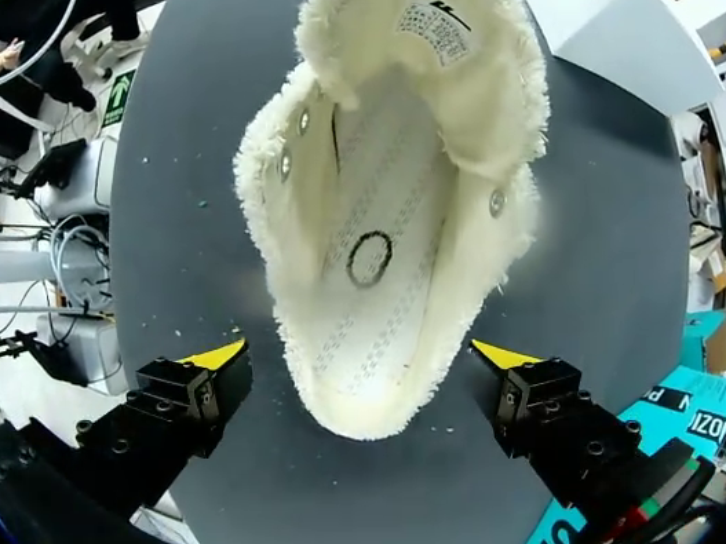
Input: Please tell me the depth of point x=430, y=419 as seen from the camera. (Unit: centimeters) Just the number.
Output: 18.2
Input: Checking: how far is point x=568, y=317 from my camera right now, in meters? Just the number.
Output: 0.188
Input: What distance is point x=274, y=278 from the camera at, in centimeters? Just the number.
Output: 9.5
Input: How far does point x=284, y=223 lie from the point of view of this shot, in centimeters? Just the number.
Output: 8.9
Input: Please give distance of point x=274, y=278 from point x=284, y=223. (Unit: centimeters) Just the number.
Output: 1.9
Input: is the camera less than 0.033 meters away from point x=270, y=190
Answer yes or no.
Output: no
